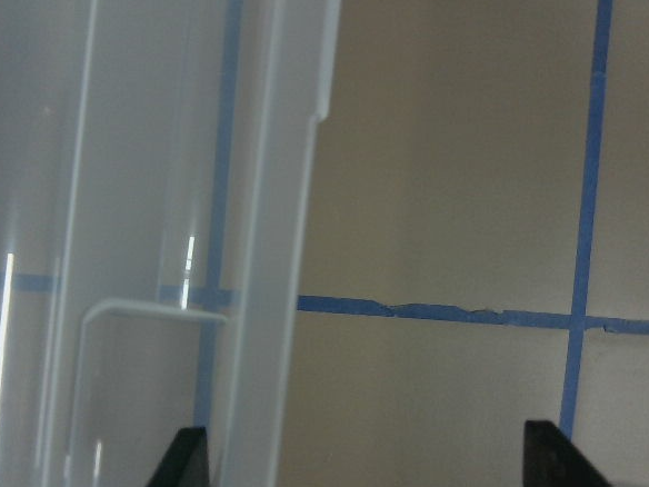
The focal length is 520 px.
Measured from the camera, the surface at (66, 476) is 12.4 in away.
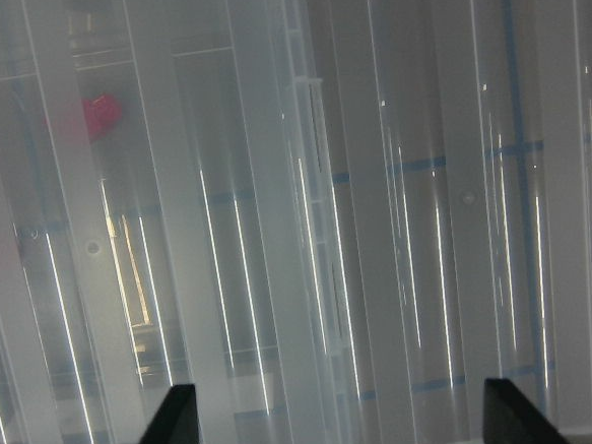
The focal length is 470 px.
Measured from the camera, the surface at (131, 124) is 18.3 in away.
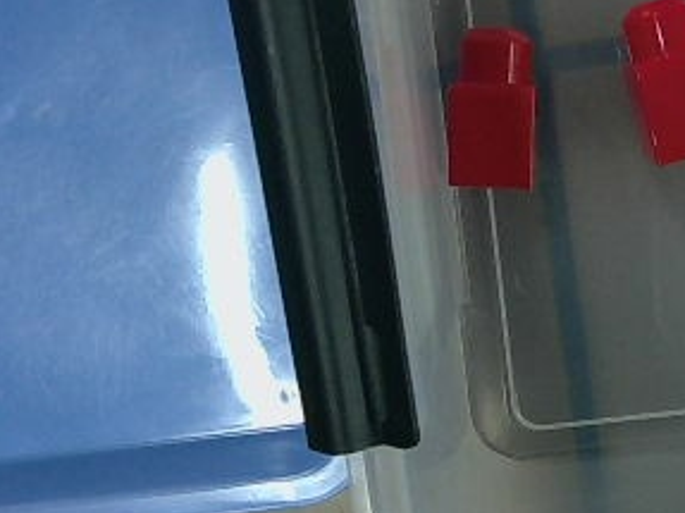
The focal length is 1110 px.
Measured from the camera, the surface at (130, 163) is 17.5 in away.
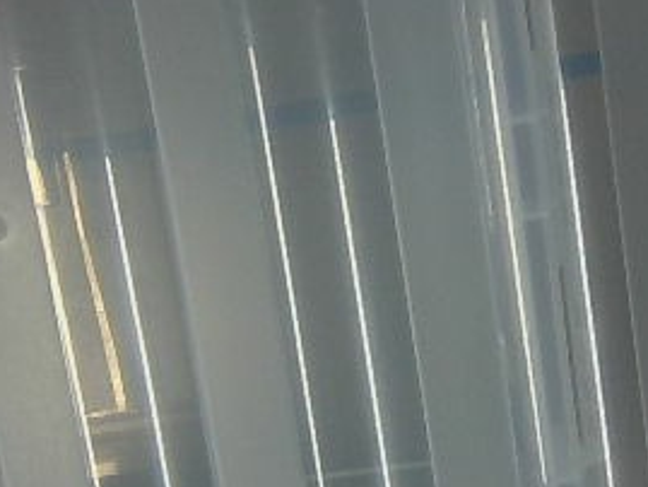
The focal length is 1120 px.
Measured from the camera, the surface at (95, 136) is 19.5 in away.
